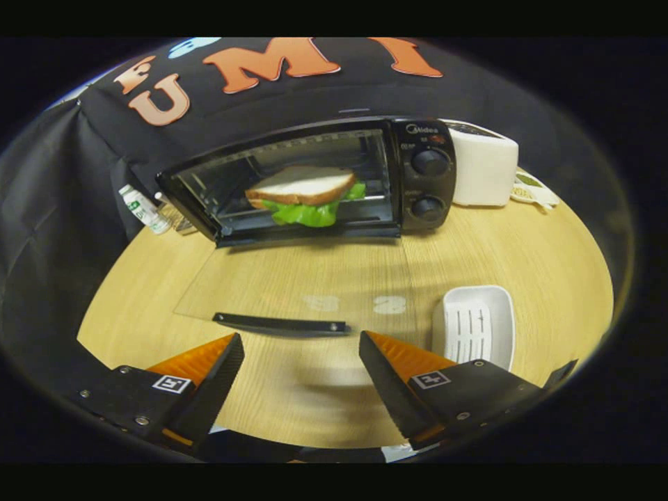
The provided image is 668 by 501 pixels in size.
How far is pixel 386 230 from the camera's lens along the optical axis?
29.1 cm

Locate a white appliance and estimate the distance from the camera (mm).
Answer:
(483, 171), 260 mm

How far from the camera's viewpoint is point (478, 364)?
0.082 meters

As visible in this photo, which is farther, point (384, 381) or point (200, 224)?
point (200, 224)

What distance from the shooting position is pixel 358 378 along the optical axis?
194mm

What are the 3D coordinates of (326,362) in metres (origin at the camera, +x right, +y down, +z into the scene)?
(-0.004, 0.134, 0.212)

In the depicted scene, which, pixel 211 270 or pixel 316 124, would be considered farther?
pixel 211 270

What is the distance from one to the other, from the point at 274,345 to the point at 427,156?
284 mm

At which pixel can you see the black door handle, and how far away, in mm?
(281, 324), 244 mm

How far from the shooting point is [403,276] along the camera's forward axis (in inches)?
10.49

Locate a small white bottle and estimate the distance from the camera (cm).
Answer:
(144,207), 44.7 cm

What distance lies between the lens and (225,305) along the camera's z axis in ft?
0.946

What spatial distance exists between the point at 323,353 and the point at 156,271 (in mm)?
421

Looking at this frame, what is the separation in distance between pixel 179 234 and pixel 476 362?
1.910 ft

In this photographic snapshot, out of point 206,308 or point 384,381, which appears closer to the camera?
point 384,381

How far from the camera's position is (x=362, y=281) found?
0.274 m

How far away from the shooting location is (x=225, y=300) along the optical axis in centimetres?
29.3

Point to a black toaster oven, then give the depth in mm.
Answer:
(426, 177), 215 mm

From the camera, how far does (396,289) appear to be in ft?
0.844

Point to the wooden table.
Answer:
[544,250]

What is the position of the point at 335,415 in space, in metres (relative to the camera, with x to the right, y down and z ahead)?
(0.010, 0.186, 0.168)

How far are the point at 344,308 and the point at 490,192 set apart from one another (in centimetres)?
29.9

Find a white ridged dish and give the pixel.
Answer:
(474, 327)
